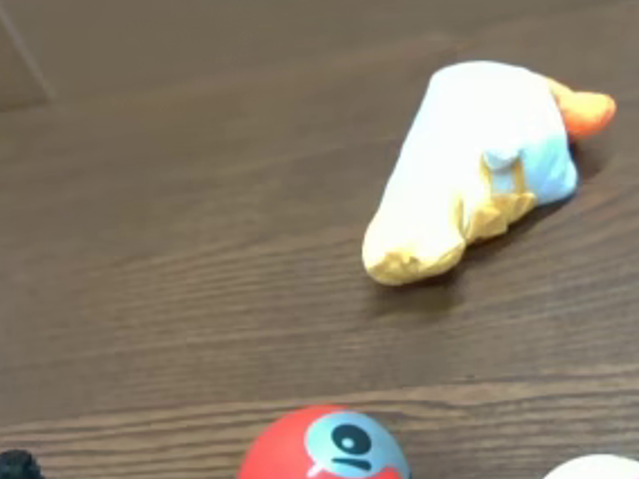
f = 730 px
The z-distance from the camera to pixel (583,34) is 516 millimeters.
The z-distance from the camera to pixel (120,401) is 360 millimeters.
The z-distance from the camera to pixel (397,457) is 237 millimeters.
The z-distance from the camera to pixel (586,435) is 266 millimeters.
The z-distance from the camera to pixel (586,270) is 332 millimeters.
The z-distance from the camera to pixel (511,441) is 274 millimeters.
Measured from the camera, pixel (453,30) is 585 millimeters away.
